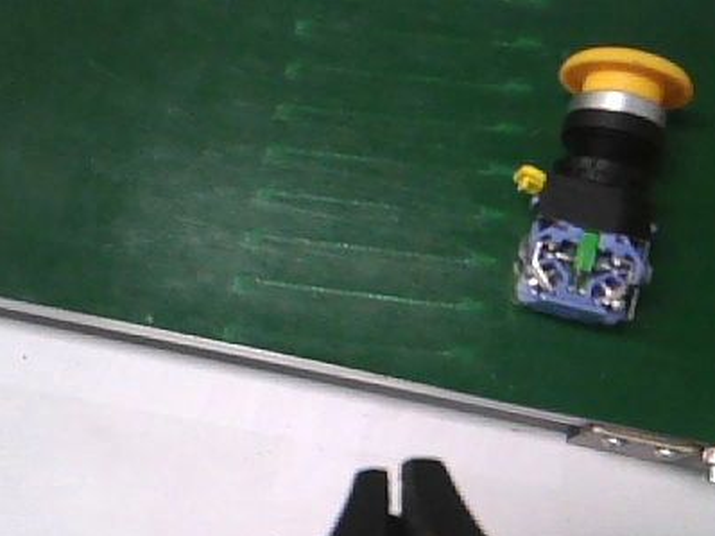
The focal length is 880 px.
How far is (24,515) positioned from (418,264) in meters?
0.18

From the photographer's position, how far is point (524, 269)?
26.1cm

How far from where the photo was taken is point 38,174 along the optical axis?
291mm

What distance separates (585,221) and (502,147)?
0.04m

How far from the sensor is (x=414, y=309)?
0.27 metres

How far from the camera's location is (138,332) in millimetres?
284

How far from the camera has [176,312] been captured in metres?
0.28

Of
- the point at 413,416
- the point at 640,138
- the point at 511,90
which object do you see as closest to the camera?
the point at 640,138

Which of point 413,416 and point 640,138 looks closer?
point 640,138

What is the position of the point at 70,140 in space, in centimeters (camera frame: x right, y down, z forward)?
(-9.3, -4.1, 29.2)

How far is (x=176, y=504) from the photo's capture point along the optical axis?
33.1cm

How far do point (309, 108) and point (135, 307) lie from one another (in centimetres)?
8.4

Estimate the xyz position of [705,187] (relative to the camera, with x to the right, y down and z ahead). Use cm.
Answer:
(10.7, -2.5, 26.9)

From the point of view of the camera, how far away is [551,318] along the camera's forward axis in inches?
10.46

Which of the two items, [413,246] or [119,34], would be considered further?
[119,34]

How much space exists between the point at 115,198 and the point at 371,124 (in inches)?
3.36

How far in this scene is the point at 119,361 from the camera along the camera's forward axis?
13.60 inches

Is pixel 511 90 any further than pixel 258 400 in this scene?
No

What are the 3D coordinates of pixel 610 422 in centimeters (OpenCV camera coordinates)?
(7.5, 4.6, 25.8)

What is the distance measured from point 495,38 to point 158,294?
5.31 inches

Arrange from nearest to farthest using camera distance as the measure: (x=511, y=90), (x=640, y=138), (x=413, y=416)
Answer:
(x=640, y=138), (x=511, y=90), (x=413, y=416)

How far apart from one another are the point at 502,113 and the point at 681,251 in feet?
0.23

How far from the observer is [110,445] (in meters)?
0.34
